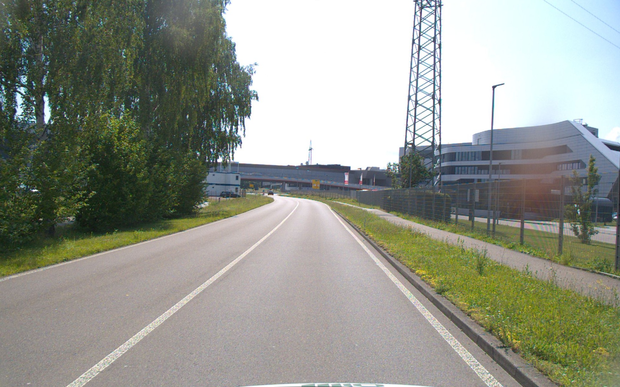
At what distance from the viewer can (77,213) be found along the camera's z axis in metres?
15.7

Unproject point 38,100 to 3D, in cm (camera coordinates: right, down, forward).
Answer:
(-893, -277, 1687)

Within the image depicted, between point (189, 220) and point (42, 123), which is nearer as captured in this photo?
point (42, 123)

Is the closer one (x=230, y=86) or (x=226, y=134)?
(x=230, y=86)

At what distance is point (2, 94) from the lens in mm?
14886

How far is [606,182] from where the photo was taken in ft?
36.0

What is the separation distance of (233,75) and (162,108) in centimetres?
879

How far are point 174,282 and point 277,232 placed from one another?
11207 mm

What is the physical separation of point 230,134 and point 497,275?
3212 cm

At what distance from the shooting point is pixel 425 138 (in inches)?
2394

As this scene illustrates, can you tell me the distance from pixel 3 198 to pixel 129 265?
3673mm

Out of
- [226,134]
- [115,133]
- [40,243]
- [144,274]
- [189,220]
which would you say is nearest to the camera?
[144,274]

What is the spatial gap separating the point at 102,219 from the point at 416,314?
15.2 meters

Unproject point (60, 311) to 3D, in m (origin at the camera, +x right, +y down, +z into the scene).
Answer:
(-3.20, 1.45, 6.56)

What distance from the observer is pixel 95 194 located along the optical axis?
51.3ft

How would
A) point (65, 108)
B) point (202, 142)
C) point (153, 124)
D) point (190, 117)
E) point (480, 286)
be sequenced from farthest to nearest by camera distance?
1. point (202, 142)
2. point (190, 117)
3. point (153, 124)
4. point (65, 108)
5. point (480, 286)

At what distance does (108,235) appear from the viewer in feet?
57.5

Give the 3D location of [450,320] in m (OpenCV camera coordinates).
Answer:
(1.65, 1.51, 6.34)

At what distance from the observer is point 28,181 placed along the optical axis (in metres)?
14.7

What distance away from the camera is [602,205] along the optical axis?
36.3ft

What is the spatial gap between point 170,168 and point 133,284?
56.5 ft

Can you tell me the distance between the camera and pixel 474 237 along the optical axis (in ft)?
60.5

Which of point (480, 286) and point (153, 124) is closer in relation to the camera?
point (480, 286)
